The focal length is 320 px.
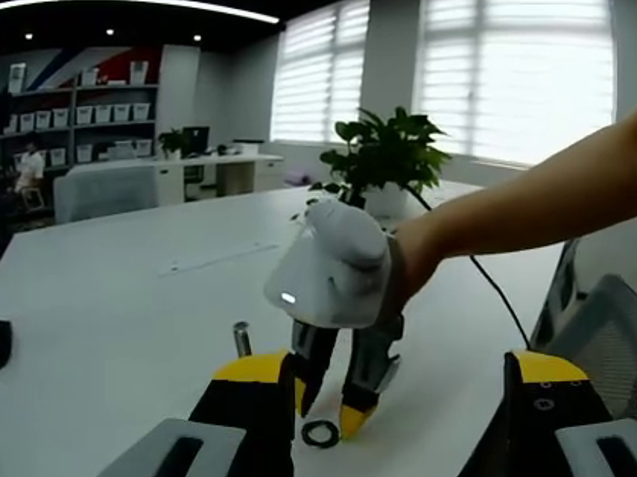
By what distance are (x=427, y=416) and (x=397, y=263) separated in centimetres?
18.5

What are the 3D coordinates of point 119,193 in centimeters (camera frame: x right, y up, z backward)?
(-90.6, 17.5, -123.3)

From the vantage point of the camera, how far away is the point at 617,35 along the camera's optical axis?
1029 millimetres

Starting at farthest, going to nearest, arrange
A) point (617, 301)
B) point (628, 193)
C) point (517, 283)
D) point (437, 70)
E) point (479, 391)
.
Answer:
point (437, 70)
point (517, 283)
point (479, 391)
point (617, 301)
point (628, 193)

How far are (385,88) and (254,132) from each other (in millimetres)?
2206

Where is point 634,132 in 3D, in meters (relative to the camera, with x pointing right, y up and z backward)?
(0.248, 0.083, -0.152)

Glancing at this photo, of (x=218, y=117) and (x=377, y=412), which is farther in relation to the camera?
(x=218, y=117)

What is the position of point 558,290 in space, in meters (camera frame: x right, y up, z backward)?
(0.810, -0.200, -0.871)

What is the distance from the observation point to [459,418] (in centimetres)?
27.2

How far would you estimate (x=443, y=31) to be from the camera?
6.696 feet

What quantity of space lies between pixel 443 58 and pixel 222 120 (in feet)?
11.533

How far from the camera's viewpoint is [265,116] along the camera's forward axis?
3.963m

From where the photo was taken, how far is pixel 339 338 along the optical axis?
427mm

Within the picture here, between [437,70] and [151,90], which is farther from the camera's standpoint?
[151,90]

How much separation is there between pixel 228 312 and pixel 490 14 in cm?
257.4

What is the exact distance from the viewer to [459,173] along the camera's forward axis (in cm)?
216.2

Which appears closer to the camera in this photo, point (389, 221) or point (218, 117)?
point (389, 221)

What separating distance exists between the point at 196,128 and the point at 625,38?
134.41 inches

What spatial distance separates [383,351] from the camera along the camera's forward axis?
23.0 centimetres

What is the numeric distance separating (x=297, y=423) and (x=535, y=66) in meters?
2.397

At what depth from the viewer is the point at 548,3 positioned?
1362 millimetres

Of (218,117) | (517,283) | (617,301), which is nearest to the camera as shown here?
(617,301)

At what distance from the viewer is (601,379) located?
191mm
